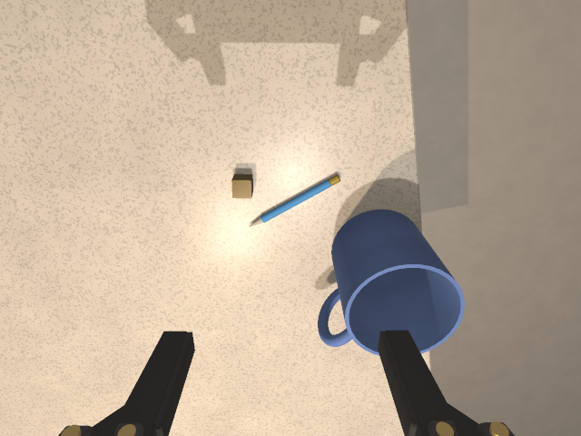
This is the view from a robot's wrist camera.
camera-nearest of the pen at [297, 200] and the spot at [262, 61] - The spot at [262, 61]
distance from camera to the mug at [392, 292] - 35.1 centimetres
the spot at [26, 18] distance from viewpoint - 26.3 centimetres
range the mug at [392, 292] to the pen at [297, 200] - 13.6 centimetres
